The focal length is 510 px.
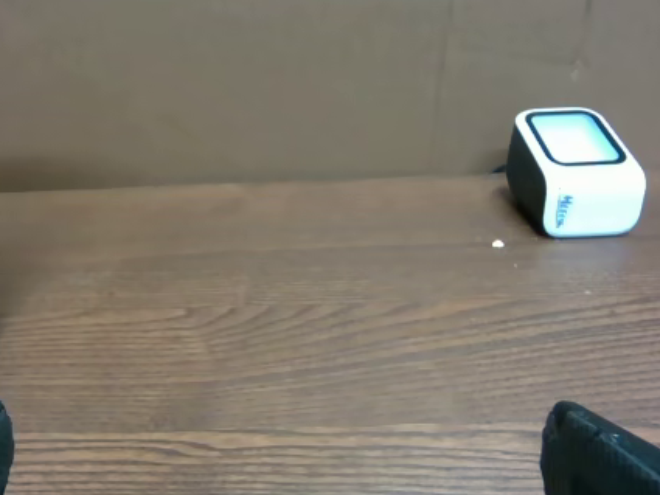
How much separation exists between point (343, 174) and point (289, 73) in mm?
138

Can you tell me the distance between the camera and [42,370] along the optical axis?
333 millimetres

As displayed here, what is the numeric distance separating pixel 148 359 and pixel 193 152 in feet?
1.068

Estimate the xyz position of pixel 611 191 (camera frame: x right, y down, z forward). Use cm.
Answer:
(24.8, -5.0, 47.8)

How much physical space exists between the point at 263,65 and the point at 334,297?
0.968 ft

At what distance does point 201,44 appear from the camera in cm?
54.4

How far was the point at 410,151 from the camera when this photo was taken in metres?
0.622

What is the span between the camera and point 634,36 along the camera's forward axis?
576 millimetres

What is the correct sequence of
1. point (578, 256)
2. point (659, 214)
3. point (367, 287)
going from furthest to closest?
1. point (659, 214)
2. point (578, 256)
3. point (367, 287)

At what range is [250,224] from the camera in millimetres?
524

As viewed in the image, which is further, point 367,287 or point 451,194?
point 451,194

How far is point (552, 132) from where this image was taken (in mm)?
516

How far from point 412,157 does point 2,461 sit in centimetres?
58.6

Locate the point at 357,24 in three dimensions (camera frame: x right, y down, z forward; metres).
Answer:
(0.028, -0.239, 0.547)

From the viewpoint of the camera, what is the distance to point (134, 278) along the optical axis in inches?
17.09

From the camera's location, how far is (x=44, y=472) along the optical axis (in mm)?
264

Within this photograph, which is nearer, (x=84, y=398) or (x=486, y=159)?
(x=84, y=398)

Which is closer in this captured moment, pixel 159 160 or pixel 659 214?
pixel 659 214

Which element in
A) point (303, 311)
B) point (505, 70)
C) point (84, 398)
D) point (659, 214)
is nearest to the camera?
point (84, 398)

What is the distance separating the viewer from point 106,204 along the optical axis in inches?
22.31

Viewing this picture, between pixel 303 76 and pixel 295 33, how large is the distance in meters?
0.047

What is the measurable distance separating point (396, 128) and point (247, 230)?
224 mm

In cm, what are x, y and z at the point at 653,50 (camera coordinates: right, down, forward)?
(34.5, -21.2, 58.5)
